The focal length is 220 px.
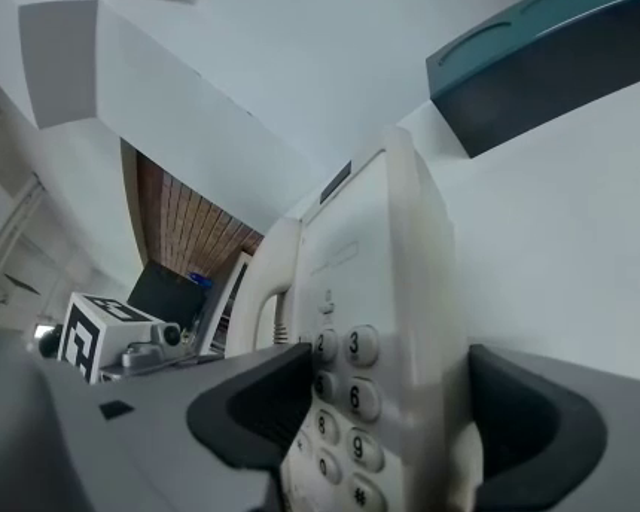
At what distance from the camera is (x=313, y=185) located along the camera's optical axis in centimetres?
53.2

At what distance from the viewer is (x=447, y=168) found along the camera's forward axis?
0.182m

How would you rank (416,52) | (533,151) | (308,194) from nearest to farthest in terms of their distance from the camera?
1. (533,151)
2. (416,52)
3. (308,194)

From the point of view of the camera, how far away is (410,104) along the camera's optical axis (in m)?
0.313

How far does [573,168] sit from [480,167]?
77 millimetres

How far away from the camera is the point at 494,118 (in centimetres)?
11.6

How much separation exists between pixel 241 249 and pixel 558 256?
1411 mm

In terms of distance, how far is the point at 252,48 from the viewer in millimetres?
309

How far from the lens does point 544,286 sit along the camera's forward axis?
0.270 ft

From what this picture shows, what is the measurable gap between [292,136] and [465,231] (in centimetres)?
41.0

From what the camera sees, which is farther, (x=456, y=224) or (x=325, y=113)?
(x=325, y=113)

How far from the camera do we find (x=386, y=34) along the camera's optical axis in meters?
0.242

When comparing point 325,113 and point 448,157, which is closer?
point 448,157

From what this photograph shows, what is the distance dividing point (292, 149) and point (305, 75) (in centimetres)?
16.0

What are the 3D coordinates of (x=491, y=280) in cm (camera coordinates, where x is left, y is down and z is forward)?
(-10.4, 1.7, 11.1)

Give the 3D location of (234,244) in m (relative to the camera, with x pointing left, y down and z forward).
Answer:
(0.510, -0.061, 1.356)

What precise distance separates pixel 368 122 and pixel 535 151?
32.0 centimetres

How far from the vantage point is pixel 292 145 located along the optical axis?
45.4 cm

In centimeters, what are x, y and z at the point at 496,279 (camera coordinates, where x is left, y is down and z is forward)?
(-10.5, 1.6, 10.9)

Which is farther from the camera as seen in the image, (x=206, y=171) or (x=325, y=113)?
(x=206, y=171)

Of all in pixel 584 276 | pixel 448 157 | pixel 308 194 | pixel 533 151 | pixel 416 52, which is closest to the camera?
pixel 584 276

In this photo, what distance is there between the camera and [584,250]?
0.066 metres

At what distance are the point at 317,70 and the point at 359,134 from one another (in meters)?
0.140
